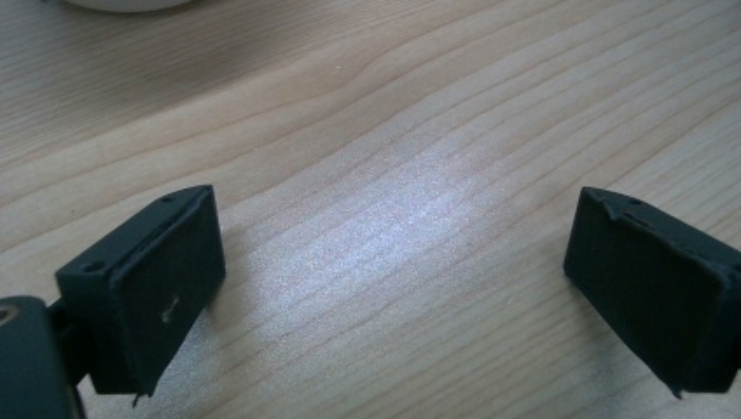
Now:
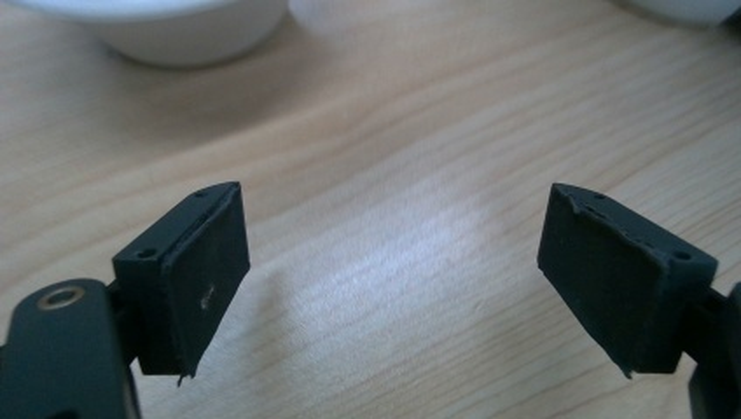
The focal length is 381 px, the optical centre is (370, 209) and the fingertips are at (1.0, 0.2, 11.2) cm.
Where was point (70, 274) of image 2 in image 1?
[6, 281]
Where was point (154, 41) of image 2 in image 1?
out of view
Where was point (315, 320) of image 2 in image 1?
[306, 325]
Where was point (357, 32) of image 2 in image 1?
out of view
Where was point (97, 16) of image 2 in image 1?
out of view
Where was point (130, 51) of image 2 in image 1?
out of view
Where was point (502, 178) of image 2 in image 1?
[532, 140]
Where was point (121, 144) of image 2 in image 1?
[63, 112]
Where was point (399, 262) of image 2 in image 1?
[410, 247]
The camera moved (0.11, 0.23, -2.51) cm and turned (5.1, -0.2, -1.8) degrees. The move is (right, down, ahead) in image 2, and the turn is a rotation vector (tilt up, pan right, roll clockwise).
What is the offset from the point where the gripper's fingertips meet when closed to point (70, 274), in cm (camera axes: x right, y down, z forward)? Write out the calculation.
Match in image 1: (6, 281)
Lens distortion: small
With the camera's turn undone = (6, 281) rotated by (-5.1, 0.2, 1.8) degrees = (-1, 305)
Disparity in x = -1 - 70 = -71 px
Pixels from centre = -1 - 370 = -371 px
Depth = (focal length × move right - pixels from centre × move ahead) / disparity = (381 × 0.11 - (-371) × (-2.51)) / (-71) = (41.91 - 931.21) / (-71) = -889.3 / (-71) = 12.5 cm
Right of the camera ≈ -10.0 cm
Down from the camera ≈ 2.2 cm
From the fingertips = (right, down, depth) - fingertips = (-10.0, 2.2, 12.5) - (1.0, 0.2, 11.2) = (-11.0, 2.0, 1.3) cm
Would closing now pinch that exact spot? no
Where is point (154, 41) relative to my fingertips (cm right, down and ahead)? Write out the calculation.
Match in image 1: out of view, so can't triangulate
Depth by eye ≈ 14.2 cm
Right of the camera = (x - centre x) × depth / focal length = (154 - 370) × 14.2 / 381 = -8.1 cm
Down from the camera = (y - centre y) × depth / focal length = (41 - 209) × 14.2 / 381 = -6.3 cm
From the fingertips = (right, down, depth) - fingertips = (-8.1, -6.3, 14.2) - (1.0, 0.2, 11.2) = (-9.1, -6.5, 3.0) cm
Would closing now pinch that exact spot? no
